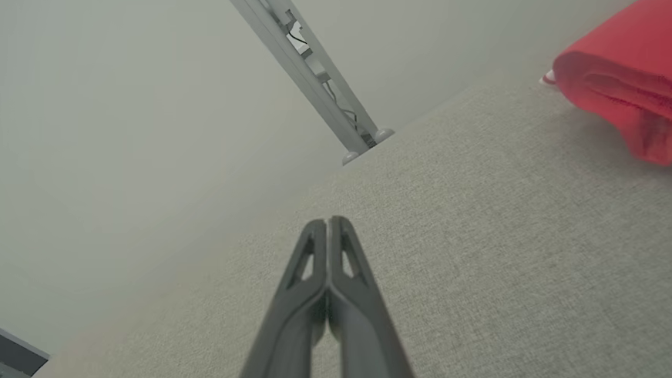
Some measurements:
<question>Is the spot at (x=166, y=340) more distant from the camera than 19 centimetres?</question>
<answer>Yes.</answer>
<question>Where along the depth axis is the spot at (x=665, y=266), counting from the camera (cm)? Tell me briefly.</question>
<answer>Maybe 16.7 centimetres.</answer>
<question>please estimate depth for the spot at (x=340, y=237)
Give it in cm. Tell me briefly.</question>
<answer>Somewhere near 9.6 centimetres.</answer>
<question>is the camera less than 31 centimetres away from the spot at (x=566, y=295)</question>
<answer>Yes.</answer>
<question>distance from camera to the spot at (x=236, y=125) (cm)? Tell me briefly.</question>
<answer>About 68.0 centimetres from the camera.</answer>
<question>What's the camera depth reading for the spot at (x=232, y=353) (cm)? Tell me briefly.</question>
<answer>Maybe 29.3 centimetres.</answer>
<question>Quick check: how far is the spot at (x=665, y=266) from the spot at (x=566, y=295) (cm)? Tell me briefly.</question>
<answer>My estimate is 4.1 centimetres.</answer>
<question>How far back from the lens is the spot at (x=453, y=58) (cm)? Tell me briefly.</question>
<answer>That's 64.6 centimetres.</answer>
